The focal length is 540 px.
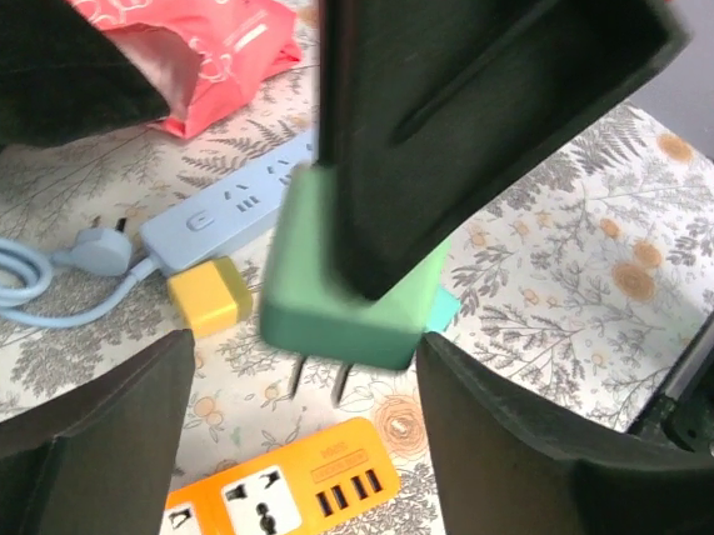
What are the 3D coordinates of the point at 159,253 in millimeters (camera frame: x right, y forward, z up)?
(-129, 341, 9)

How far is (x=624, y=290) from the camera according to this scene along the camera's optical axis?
47.3 centimetres

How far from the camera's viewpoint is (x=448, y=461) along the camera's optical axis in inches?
4.58

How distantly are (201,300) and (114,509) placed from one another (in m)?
0.252

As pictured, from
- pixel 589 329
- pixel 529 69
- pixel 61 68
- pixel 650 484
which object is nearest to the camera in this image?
pixel 650 484

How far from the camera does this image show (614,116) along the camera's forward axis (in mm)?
611

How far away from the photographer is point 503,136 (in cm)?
11.7

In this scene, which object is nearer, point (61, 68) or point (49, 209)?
point (61, 68)

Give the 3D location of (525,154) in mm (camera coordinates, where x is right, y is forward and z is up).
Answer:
(34, 114, 23)

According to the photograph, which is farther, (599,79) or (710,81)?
(710,81)

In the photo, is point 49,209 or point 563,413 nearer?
point 563,413

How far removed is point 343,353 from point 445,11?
0.078 m

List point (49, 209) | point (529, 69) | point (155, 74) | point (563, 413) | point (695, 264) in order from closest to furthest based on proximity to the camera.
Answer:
point (563, 413) → point (529, 69) → point (49, 209) → point (155, 74) → point (695, 264)

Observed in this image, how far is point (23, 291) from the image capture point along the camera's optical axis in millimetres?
305

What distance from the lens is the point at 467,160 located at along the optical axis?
0.386 feet

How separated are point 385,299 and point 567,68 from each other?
0.204 feet

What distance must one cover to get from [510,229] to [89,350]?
0.347 meters

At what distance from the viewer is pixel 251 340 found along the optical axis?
0.356 m

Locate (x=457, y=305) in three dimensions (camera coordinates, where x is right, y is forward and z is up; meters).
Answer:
(0.070, 0.387, -0.027)

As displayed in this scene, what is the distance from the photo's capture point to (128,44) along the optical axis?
0.400 m

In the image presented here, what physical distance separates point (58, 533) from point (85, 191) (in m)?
0.365

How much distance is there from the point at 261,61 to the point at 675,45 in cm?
40.7

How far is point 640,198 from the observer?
0.547 m
